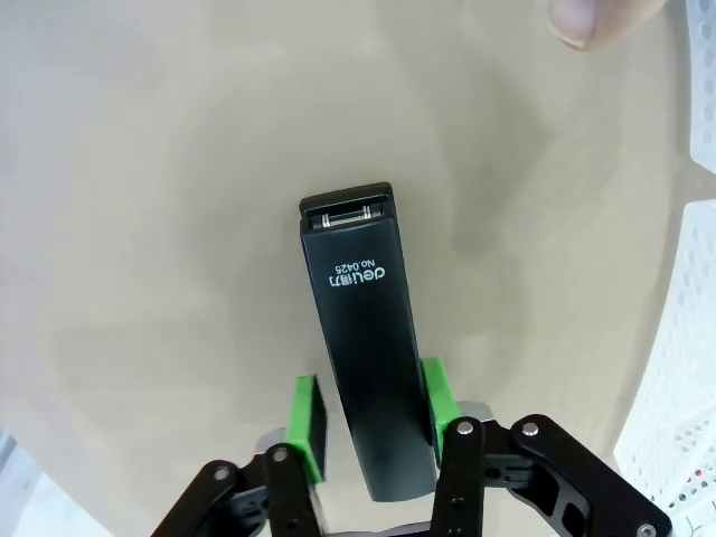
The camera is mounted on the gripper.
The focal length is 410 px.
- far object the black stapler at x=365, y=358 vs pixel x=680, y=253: pixel x=680, y=253
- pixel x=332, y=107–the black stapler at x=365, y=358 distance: 8.2 cm
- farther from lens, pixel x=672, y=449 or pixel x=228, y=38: pixel x=672, y=449
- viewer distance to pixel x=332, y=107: 12.8 cm
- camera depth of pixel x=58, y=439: 20.6 cm
